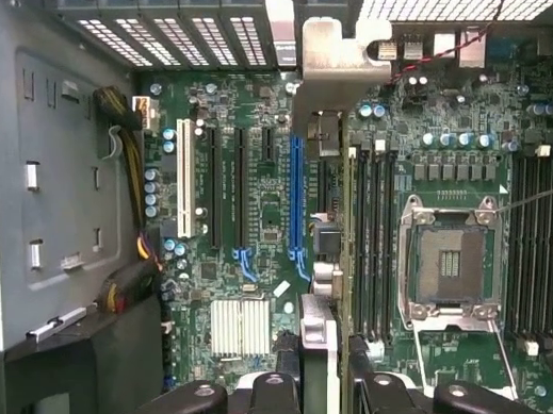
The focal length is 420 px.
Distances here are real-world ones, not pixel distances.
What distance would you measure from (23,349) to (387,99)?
0.27 meters

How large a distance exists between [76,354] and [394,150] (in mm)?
230

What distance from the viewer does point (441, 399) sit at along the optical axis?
0.09 metres

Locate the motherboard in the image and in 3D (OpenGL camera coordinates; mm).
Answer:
(223, 174), at (-40, 25, -320)

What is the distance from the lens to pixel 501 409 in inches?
3.46

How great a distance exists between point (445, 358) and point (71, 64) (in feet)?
1.06

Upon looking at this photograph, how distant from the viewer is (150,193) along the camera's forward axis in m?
0.32

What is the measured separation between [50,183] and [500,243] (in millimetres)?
301

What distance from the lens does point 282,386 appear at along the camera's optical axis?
10.3 cm

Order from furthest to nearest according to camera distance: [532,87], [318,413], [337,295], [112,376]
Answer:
[532,87] > [112,376] > [337,295] > [318,413]

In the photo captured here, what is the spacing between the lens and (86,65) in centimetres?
25.7

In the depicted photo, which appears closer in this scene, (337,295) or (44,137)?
(337,295)

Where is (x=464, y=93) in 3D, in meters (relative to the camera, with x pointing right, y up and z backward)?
(0.139, 0.084, -0.305)

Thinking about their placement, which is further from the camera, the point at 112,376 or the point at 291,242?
the point at 291,242

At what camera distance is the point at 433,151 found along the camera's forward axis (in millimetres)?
309

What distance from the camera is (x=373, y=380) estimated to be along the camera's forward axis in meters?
0.11

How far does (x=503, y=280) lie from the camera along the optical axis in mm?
308

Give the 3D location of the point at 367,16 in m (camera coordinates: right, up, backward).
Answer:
(0.057, 0.120, -0.264)
